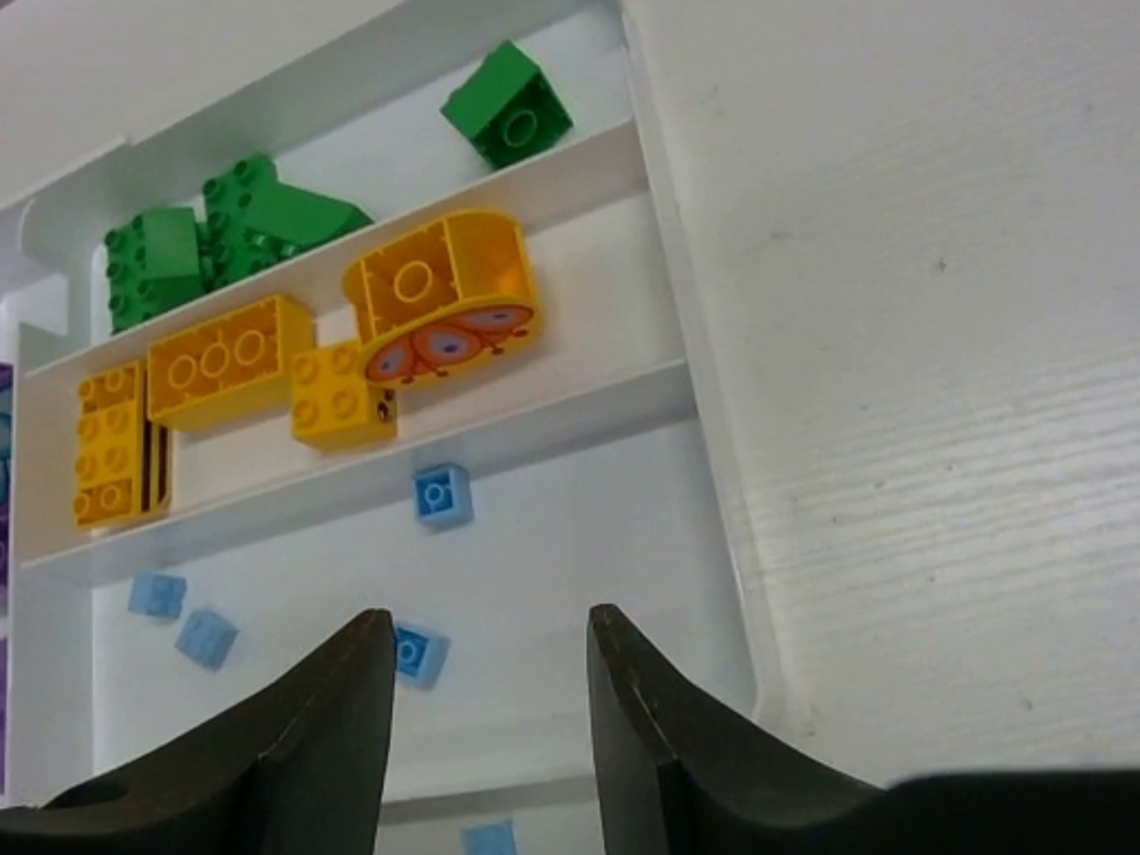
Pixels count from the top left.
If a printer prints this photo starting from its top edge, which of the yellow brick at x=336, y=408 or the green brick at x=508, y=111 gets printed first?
the green brick
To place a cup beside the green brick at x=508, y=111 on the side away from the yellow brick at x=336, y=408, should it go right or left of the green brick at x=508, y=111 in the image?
right
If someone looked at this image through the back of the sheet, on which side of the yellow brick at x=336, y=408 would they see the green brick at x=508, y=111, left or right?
left
